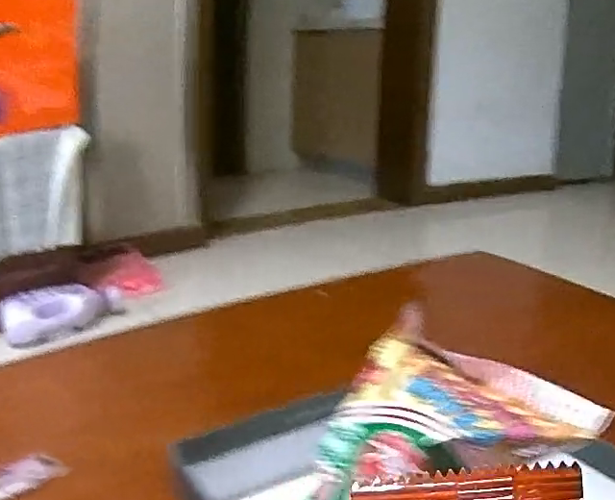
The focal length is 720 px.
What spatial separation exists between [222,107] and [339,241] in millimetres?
1590

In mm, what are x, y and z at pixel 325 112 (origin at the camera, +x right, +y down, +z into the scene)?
(73, -730, 3775)

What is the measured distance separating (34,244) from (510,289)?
1514 millimetres

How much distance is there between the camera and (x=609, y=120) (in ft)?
11.895

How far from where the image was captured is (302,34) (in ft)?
12.727

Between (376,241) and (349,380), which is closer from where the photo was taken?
(349,380)

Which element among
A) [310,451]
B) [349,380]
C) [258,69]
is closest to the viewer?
[310,451]

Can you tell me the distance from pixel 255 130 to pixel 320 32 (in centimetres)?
64.2

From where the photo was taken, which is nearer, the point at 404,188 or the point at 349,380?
the point at 349,380

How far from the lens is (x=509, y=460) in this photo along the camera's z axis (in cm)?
23.0

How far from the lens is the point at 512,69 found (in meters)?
3.160

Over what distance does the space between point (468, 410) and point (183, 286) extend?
1.940 metres

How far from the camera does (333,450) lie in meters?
0.269

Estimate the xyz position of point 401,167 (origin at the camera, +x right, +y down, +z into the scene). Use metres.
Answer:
(0.393, -0.357, 3.083)

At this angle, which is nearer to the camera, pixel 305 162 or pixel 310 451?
pixel 310 451

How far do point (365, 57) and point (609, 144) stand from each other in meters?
1.421

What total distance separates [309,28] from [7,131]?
7.734 feet

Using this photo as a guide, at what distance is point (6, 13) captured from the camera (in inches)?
64.42

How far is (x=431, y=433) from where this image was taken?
0.771 feet

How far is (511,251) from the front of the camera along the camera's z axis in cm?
241.5

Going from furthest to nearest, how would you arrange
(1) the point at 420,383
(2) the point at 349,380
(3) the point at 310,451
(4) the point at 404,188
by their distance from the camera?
(4) the point at 404,188 → (2) the point at 349,380 → (3) the point at 310,451 → (1) the point at 420,383

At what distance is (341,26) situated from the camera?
3572 millimetres

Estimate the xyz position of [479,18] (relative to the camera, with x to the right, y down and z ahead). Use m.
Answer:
(0.702, -1.038, 2.998)
